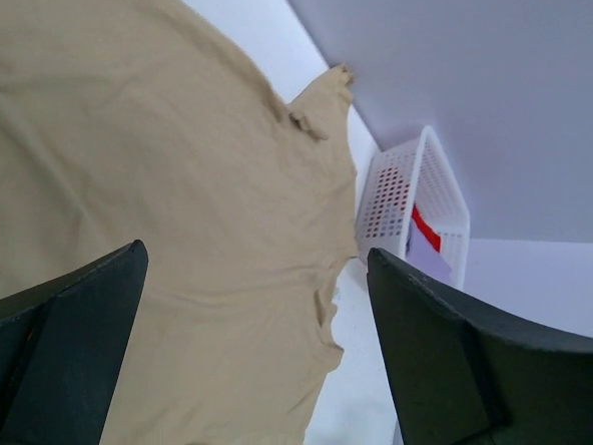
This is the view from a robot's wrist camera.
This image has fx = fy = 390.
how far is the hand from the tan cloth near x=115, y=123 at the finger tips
Approximately 24.1 cm.

